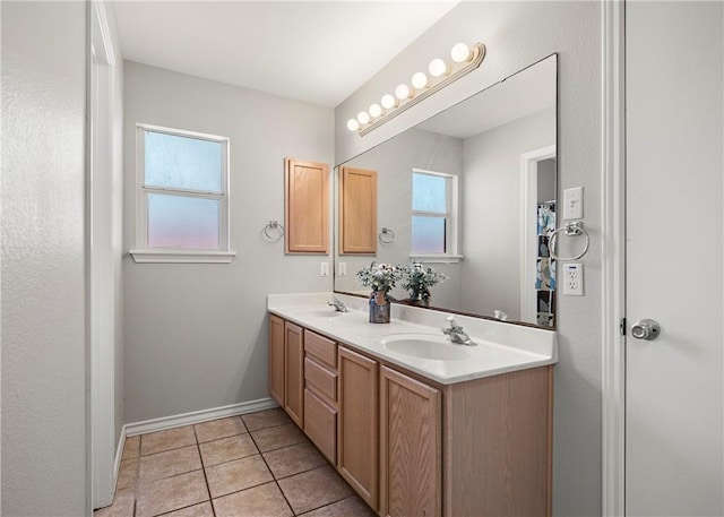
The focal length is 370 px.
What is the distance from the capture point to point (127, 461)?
214 centimetres

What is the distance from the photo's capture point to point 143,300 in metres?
2.46

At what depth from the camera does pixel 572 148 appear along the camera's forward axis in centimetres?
140

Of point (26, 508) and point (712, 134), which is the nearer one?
point (26, 508)

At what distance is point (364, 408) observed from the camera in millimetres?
1595

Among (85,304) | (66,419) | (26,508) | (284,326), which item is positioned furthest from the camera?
(284,326)

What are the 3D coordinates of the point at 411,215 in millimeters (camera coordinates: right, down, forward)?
(297, -260, 2242)

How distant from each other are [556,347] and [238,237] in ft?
7.13

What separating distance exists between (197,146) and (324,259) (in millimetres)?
1266

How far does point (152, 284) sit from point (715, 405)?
9.25 feet

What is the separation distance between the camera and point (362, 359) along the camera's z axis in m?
1.61

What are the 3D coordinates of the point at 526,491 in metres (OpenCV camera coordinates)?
(0.61, 0.86, 1.37)

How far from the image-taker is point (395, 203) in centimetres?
239

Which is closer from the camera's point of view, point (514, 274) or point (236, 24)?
point (514, 274)

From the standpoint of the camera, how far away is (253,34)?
2145 millimetres

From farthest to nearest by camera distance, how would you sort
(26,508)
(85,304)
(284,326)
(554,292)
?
1. (284,326)
2. (554,292)
3. (85,304)
4. (26,508)

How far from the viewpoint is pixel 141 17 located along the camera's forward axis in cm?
200

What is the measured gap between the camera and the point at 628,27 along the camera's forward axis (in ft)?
4.07

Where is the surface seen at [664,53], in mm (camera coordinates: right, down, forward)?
(947, -641, 1161)

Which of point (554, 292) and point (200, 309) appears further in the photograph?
point (200, 309)

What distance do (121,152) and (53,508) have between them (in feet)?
6.82

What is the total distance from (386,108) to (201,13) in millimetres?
1134

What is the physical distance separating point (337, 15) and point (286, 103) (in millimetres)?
1077
